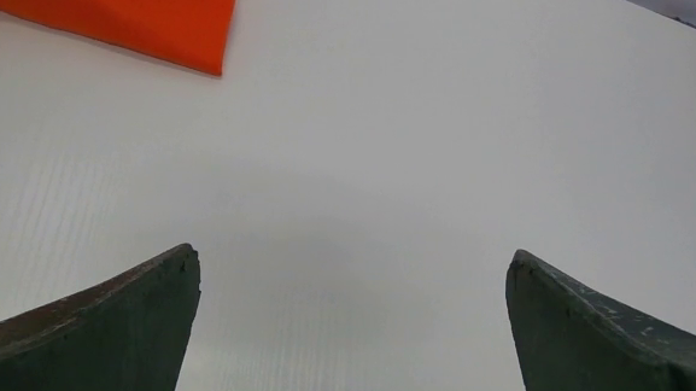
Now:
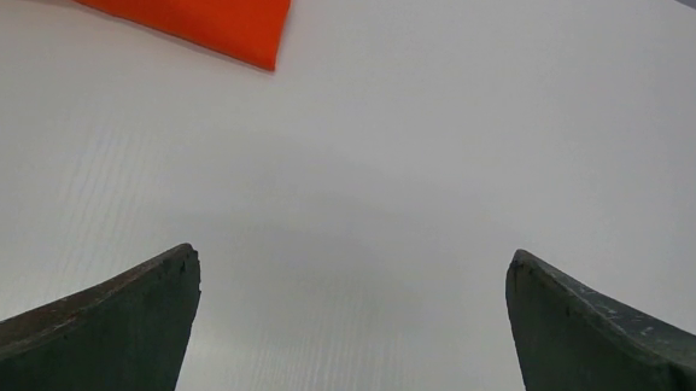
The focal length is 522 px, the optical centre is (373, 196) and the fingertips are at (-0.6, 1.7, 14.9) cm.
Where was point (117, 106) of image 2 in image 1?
[64, 120]
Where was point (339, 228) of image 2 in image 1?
[302, 233]
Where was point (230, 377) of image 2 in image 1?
[209, 383]
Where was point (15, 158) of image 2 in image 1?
out of view
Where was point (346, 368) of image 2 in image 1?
[325, 370]
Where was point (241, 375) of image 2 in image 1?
[220, 382]
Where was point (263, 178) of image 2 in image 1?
[220, 184]
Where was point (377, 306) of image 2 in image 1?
[350, 309]
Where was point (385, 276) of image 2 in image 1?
[354, 280]
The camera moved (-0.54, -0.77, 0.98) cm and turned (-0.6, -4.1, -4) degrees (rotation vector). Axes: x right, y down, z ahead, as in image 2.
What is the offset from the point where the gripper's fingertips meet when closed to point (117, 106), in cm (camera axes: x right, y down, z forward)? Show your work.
Match in image 1: (64, 120)
Lens distortion: small
Without the rotation = (64, 120) rotated by (0.6, 4.1, 4) degrees = (118, 98)
Disparity in y = 98 - 106 = -8 px, too small to triangulate
Estimated depth ≈ 33.7 cm
Right of the camera ≈ -16.7 cm
Down from the camera ≈ -5.8 cm
From the fingertips = (right, down, depth) - fingertips = (-16.7, -5.8, 33.7) - (-0.6, 1.7, 14.9) = (-16.1, -7.5, 18.8) cm
Would the fingertips close on that exact spot? no
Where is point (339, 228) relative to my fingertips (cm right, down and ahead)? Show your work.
Match in image 1: (302, 233)
Lens distortion: small
Without the rotation = (302, 233) rotated by (0.6, 4.1, 4) degrees = (338, 224)
Disparity in y = 224 - 228 = -4 px, too small to triangulate
Estimated depth ≈ 35.9 cm
Right of the camera = (x - centre x) · depth / focal length = (339 - 373) · 35.9 / 522 = -2.3 cm
Down from the camera = (y - centre y) · depth / focal length = (228 - 196) · 35.9 / 522 = 2.2 cm
From the fingertips = (right, down, depth) - fingertips = (-2.3, 2.2, 35.9) - (-0.6, 1.7, 14.9) = (-1.7, 0.5, 21.0) cm
Would the fingertips close on that exact spot? no
